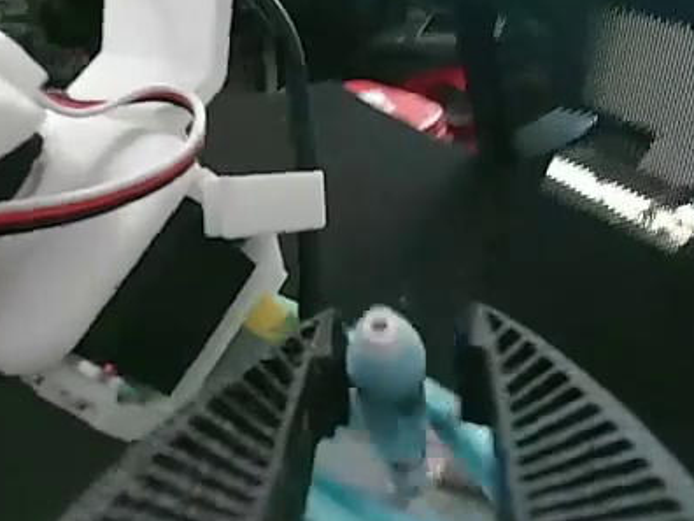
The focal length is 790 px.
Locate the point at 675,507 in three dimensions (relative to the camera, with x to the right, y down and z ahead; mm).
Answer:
(36, 27, 88)

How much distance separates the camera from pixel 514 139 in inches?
23.16

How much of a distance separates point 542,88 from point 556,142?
1.67 inches

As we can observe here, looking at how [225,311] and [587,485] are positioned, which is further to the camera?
[225,311]

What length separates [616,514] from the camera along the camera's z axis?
0.085 metres

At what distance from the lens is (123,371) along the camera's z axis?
0.224 metres

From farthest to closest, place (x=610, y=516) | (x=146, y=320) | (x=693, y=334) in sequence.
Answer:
(x=693, y=334), (x=146, y=320), (x=610, y=516)

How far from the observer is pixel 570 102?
1.761 feet

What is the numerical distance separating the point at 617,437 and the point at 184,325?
0.153 m

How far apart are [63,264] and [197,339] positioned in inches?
1.68

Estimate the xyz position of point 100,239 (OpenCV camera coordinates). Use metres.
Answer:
(-0.061, -0.006, 0.206)

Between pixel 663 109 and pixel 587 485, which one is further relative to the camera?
pixel 663 109

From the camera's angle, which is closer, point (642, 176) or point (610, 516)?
point (610, 516)

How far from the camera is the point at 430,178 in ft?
1.897

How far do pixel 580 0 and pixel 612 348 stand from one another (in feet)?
0.716

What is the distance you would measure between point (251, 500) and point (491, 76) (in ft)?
1.698

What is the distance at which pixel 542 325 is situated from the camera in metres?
0.437

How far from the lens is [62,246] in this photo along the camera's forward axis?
8.08 inches

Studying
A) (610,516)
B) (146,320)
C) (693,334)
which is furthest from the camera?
(693,334)

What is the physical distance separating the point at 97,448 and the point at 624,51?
37.6 centimetres

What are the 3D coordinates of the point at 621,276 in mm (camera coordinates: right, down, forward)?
(168, 10, 478)

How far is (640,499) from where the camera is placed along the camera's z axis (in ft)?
0.281

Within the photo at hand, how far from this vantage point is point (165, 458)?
9.8cm
